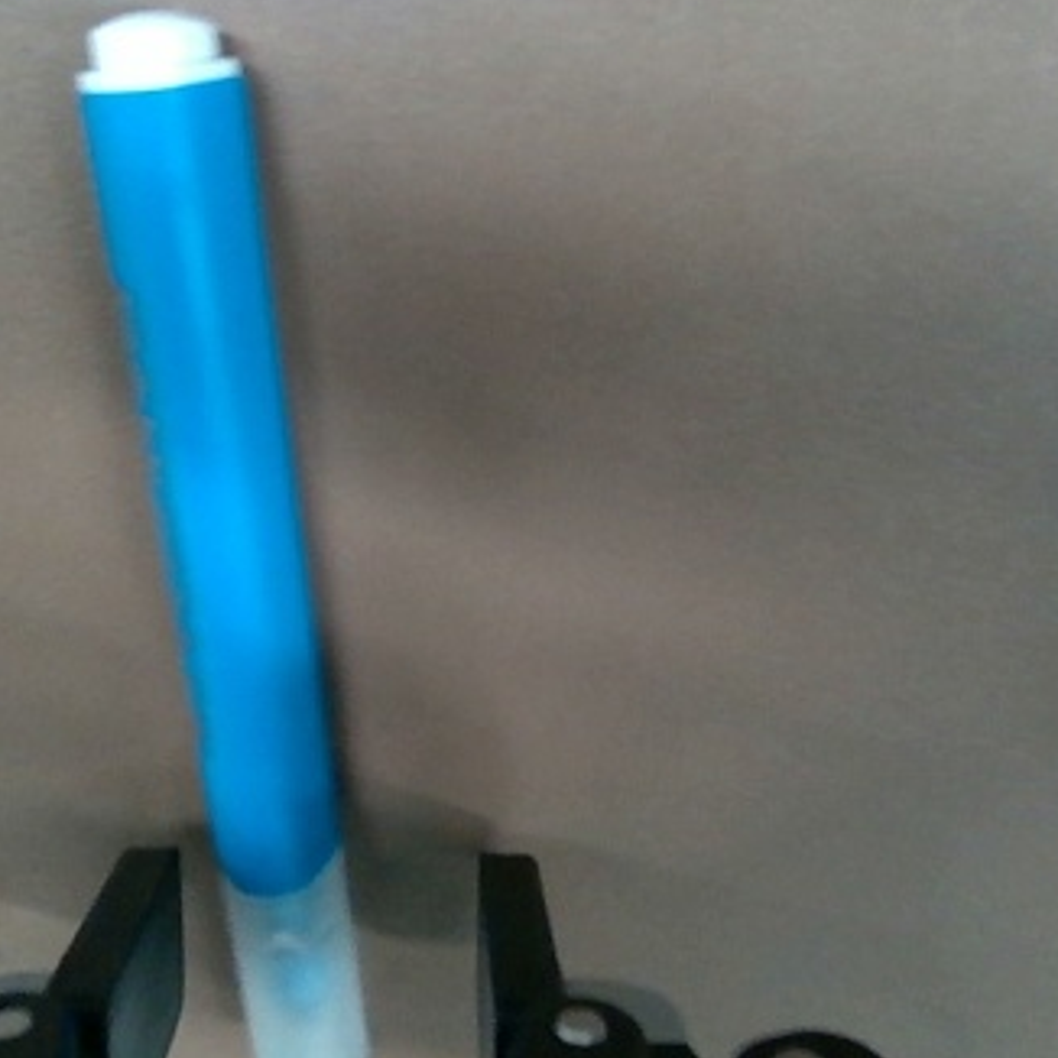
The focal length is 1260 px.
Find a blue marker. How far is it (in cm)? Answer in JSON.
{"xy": [163, 92], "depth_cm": 11.2}
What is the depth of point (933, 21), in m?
0.12
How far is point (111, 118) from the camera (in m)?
0.11
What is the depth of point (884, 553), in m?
0.14
